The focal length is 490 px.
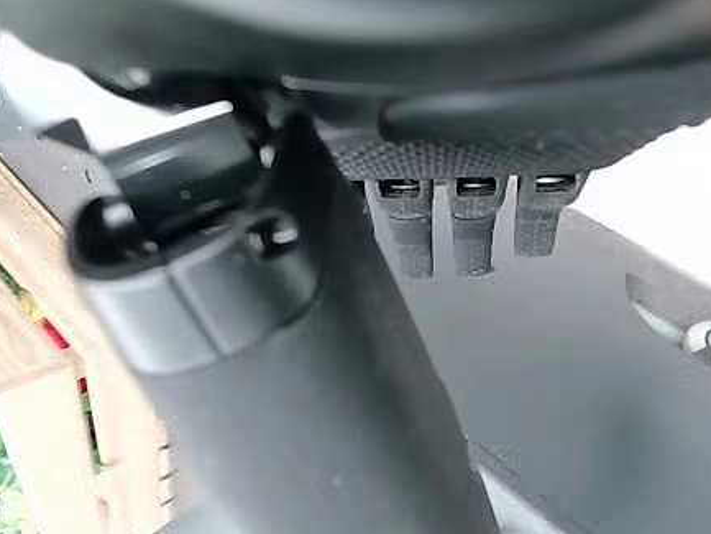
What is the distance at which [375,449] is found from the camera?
0.07 meters

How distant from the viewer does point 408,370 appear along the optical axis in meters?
0.08

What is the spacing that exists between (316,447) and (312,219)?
0.03 m

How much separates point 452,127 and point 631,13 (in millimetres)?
25

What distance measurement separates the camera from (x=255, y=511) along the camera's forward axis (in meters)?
0.07

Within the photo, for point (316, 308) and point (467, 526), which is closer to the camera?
point (316, 308)

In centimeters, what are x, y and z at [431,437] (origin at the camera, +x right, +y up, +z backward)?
(1.3, -2.9, -8.0)

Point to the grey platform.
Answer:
[710, 475]

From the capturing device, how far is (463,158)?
81 mm

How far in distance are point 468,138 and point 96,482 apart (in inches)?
19.68

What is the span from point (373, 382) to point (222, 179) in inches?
1.29

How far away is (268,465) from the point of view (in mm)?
67

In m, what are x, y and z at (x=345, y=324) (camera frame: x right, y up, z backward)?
(-0.001, -0.008, -0.066)

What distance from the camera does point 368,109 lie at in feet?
0.22

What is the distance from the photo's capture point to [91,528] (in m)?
0.48

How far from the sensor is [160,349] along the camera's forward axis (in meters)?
0.06

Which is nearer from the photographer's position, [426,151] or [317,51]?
[317,51]
